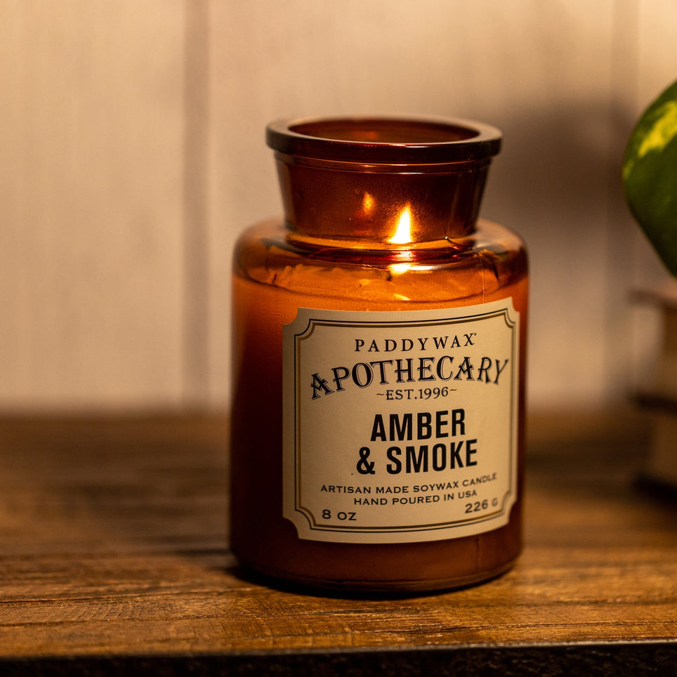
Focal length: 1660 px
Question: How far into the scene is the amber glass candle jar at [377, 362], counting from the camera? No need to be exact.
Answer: The depth of the amber glass candle jar at [377, 362] is 17 inches.

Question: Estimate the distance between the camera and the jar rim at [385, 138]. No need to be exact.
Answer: The jar rim at [385, 138] is at a depth of 19 inches.

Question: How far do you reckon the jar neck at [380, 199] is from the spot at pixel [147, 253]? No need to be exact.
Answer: Taking depth into account, the jar neck at [380, 199] and the spot at pixel [147, 253] are 8 inches apart.

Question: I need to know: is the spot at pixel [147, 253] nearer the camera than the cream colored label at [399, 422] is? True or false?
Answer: False

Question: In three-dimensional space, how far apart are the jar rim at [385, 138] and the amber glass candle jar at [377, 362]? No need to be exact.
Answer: distance from the jar rim at [385, 138] to the amber glass candle jar at [377, 362] is roughly 3 inches

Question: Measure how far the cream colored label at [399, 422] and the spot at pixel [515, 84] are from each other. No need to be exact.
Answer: Measured point to point, the cream colored label at [399, 422] and the spot at pixel [515, 84] are 8 inches apart.

